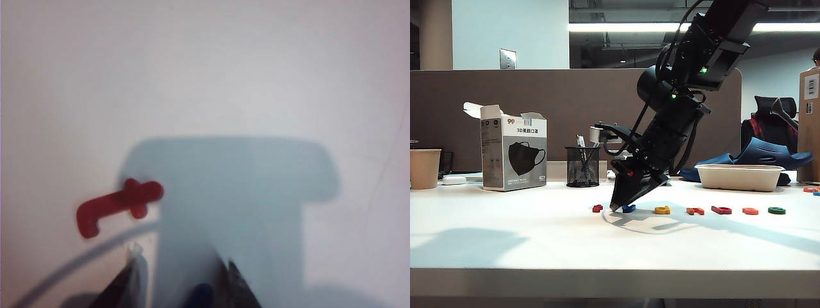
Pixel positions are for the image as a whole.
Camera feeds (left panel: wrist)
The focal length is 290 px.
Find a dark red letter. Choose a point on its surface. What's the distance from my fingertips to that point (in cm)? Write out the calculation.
Where the fingertips would meet: at (181, 266), depth: about 9.6 cm
Dark red letter: at (119, 205), depth: about 10.5 cm
Forward = object depth - fingertip depth = 10.5 - 9.6 = 0.9 cm
Right of the fingertips: about -2.3 cm
Down from the fingertips: about -1.8 cm
Total distance = sqrt(forward^2 + right^2 + down^2) = sqrt(0.9^2 + (-2.3)^2 + (-1.8)^2) = 3.1 cm
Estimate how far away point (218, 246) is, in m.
0.107
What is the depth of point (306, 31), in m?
0.124
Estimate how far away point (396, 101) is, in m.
0.119
